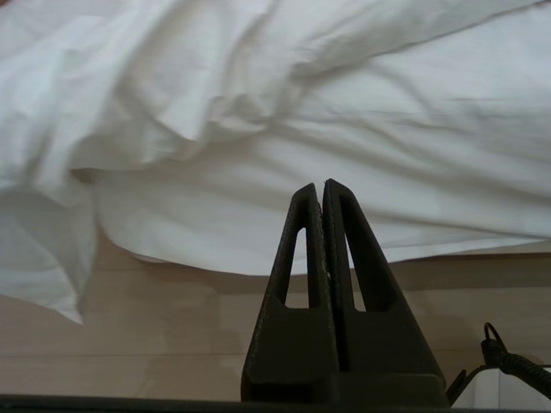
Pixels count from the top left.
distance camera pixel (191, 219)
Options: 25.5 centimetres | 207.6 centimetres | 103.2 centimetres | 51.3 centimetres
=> 51.3 centimetres
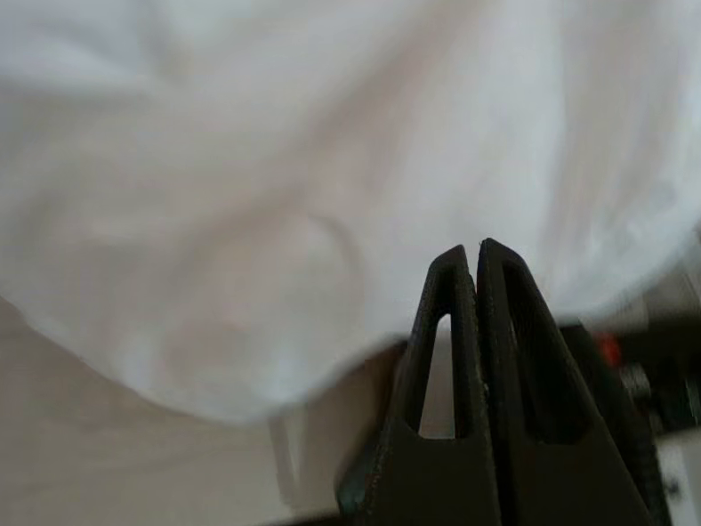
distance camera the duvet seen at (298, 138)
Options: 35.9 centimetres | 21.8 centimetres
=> 21.8 centimetres
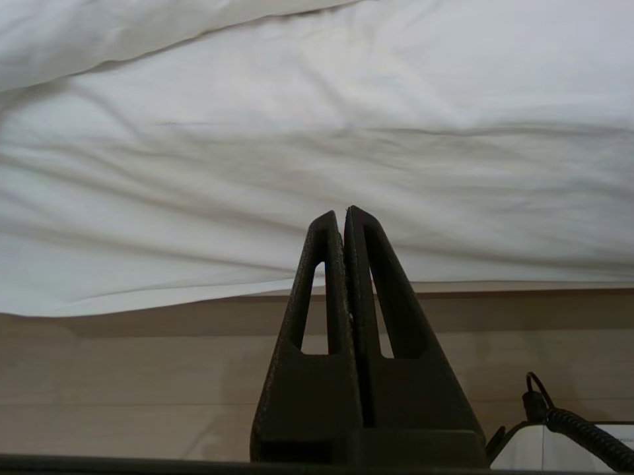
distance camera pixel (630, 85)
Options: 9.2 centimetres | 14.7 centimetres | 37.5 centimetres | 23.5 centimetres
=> 37.5 centimetres
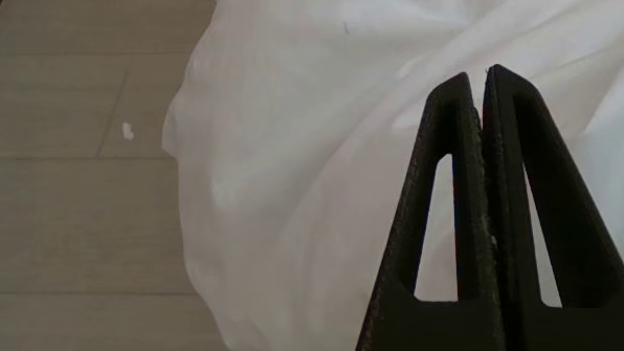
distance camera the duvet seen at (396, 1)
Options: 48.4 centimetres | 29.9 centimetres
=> 29.9 centimetres
